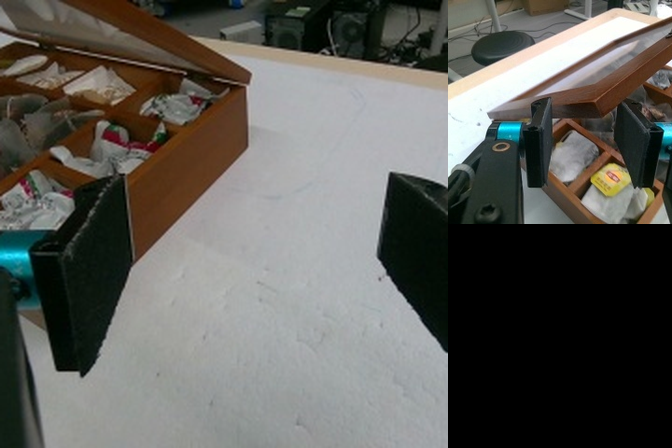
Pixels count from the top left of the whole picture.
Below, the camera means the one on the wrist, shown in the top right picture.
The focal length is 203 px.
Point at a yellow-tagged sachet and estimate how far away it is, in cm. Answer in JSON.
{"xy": [610, 178], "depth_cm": 18.7}
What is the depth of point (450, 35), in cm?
212.3
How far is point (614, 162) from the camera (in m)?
0.206
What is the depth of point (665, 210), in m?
0.212
